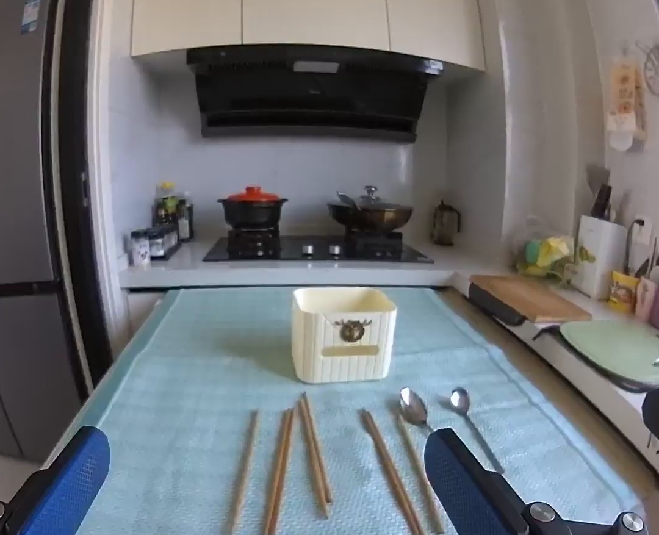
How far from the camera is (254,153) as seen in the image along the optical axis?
5.061 feet

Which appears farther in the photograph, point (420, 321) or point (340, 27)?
point (340, 27)

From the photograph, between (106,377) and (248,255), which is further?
(248,255)

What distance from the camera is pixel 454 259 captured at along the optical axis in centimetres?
133.8

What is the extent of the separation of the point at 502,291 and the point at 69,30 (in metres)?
1.385

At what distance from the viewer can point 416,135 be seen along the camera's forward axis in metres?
1.528

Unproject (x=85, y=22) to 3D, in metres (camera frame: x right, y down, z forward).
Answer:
(-0.632, -0.740, 0.737)

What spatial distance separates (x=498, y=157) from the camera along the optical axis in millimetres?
1241

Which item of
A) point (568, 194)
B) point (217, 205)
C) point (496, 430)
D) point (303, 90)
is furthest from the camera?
point (217, 205)

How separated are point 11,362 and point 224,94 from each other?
1.270m

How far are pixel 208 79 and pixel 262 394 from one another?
1.181 m

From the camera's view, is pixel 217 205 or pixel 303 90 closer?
pixel 303 90

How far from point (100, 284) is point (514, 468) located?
1072 mm

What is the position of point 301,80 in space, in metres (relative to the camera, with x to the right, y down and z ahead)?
(-0.078, -0.716, 1.311)

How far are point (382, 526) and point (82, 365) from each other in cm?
107.9

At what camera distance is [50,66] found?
760 mm

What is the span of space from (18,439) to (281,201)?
4.714 feet

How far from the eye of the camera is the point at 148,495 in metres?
0.329

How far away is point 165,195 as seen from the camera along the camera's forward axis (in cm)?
140.9

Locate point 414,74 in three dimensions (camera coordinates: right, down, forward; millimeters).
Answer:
(352, -749, 1306)

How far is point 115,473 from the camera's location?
0.351 meters

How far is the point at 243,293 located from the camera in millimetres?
1015

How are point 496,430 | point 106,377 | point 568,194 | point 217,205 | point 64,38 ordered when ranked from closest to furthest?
point 496,430 → point 106,377 → point 64,38 → point 568,194 → point 217,205
